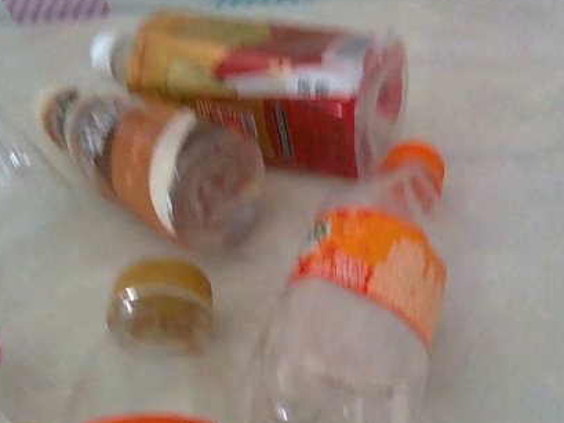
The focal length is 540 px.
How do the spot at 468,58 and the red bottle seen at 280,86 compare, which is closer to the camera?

the red bottle seen at 280,86

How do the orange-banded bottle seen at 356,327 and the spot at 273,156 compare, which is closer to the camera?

the orange-banded bottle seen at 356,327

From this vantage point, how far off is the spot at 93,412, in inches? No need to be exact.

9 inches

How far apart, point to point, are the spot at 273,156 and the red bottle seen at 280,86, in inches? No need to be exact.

2 inches

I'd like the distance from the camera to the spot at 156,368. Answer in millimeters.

229 millimeters

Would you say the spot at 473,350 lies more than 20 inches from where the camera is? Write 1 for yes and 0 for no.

0

